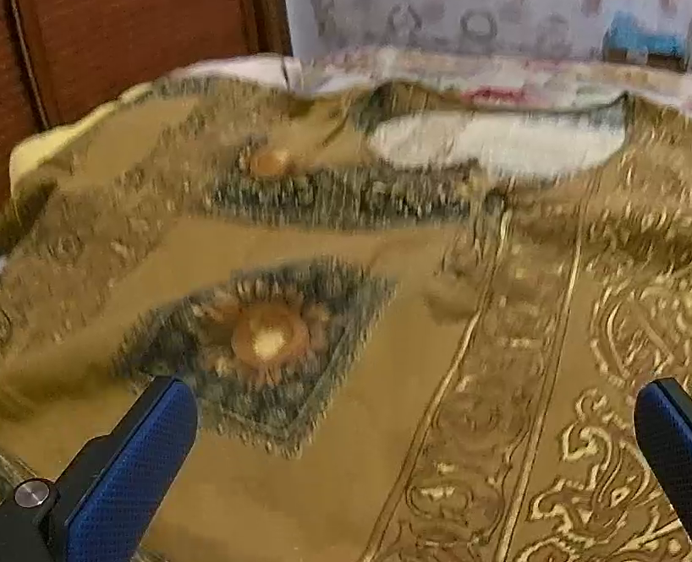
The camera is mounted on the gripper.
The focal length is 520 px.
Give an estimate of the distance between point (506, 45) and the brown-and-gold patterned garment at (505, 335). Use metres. 2.083 metres
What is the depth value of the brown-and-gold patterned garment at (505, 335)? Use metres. 0.220 metres
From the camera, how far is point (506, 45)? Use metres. 1.951 metres
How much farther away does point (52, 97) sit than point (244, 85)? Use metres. 0.413 metres
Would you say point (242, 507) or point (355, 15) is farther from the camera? Point (355, 15)
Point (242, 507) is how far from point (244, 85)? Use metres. 0.356 metres
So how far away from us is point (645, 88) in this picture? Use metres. 1.104 metres
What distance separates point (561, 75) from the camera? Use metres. 1.225 metres
